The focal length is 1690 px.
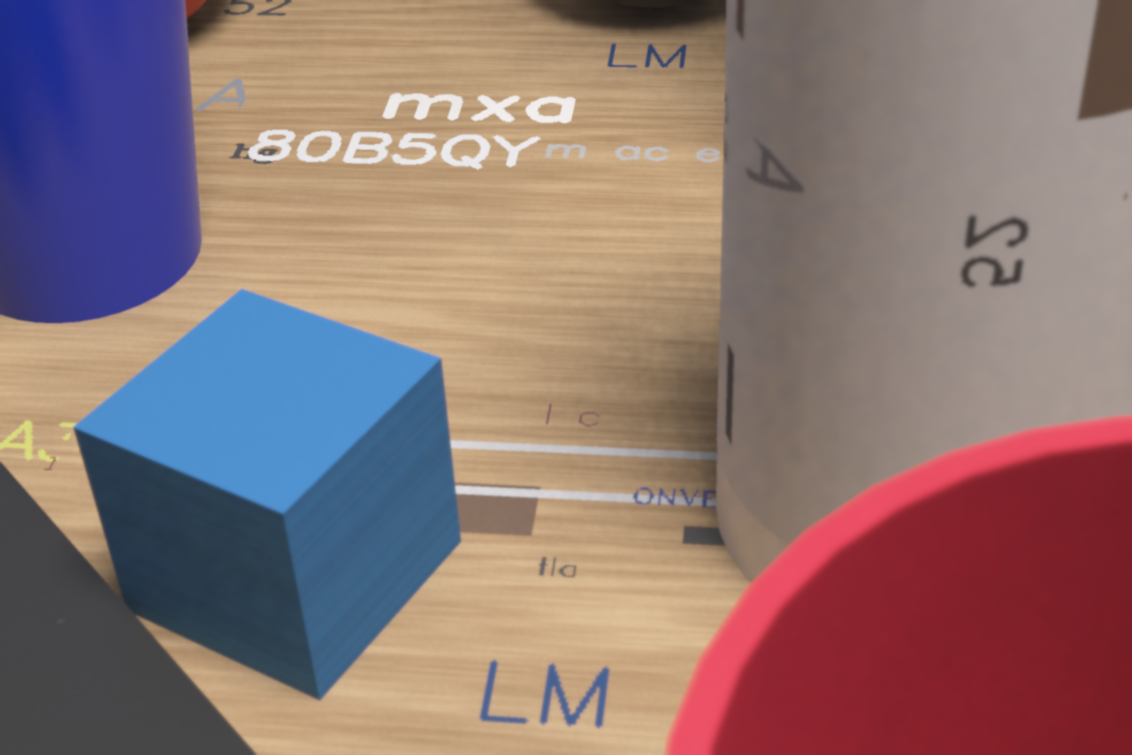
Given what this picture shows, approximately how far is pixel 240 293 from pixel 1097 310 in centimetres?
13.3

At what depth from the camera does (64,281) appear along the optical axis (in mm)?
329

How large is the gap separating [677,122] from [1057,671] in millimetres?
248

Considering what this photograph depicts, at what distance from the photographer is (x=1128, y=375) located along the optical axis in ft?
0.775

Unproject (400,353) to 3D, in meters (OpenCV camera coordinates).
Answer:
(-0.026, -0.004, 0.261)

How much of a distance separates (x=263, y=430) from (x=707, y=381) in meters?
0.098

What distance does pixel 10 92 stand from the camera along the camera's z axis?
298 mm

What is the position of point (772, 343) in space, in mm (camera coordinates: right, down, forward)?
(29, -5, 240)

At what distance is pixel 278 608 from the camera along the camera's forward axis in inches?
9.81

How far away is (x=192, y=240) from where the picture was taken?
13.70 inches

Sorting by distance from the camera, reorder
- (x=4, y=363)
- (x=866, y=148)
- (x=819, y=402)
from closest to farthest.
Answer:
(x=866, y=148) → (x=819, y=402) → (x=4, y=363)

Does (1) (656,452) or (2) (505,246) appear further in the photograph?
(2) (505,246)

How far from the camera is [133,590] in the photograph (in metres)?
0.269

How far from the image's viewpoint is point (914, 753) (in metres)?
0.158

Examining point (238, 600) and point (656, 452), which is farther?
point (656, 452)

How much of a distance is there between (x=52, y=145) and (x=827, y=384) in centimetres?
15.4

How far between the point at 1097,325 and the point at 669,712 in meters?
0.085

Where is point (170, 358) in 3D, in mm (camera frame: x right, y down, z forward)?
(-61, -3, 262)

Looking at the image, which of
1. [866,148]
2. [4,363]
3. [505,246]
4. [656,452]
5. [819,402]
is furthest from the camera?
[505,246]

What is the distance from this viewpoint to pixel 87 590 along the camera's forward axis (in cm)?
27.1

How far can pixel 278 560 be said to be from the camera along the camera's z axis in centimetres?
24.1

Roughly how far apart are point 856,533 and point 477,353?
0.646 ft

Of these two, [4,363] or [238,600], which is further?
[4,363]
